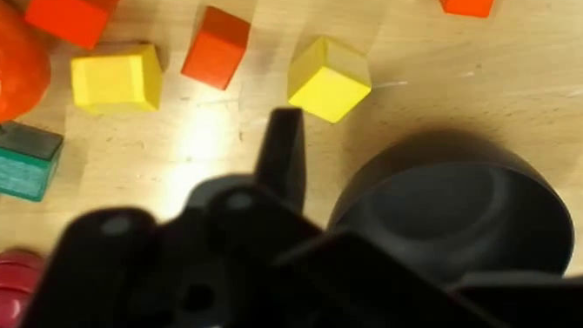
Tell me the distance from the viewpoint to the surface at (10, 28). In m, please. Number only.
0.358
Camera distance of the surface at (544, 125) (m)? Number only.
0.430
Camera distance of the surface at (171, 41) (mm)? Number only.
401
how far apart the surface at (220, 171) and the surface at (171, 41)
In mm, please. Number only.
106
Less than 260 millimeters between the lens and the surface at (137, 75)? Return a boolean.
false
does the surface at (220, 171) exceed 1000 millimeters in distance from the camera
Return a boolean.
false
